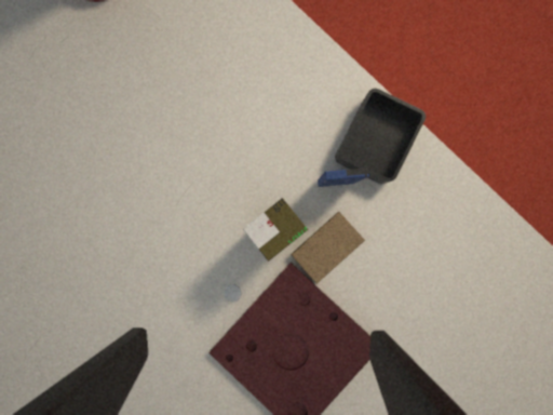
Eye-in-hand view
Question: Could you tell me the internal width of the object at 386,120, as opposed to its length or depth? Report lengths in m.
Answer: 0.057

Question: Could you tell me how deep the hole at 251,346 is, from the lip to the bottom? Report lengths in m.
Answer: 0.007

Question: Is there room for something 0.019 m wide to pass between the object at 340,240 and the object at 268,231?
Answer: no

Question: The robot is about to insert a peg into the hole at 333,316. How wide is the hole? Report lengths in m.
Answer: 0.010

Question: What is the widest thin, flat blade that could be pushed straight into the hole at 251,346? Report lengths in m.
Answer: 0.012

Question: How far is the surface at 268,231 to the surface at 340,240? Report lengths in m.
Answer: 0.106

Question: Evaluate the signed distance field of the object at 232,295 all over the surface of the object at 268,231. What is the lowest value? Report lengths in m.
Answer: 0.053

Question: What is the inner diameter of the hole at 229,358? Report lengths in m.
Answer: 0.008

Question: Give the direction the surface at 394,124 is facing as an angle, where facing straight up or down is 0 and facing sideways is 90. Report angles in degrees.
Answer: 0

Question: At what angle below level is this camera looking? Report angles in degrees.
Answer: 88

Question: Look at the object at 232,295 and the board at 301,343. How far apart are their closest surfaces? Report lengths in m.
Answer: 0.014

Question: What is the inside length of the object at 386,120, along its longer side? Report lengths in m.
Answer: 0.074

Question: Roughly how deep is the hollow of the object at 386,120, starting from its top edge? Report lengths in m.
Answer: 0.020

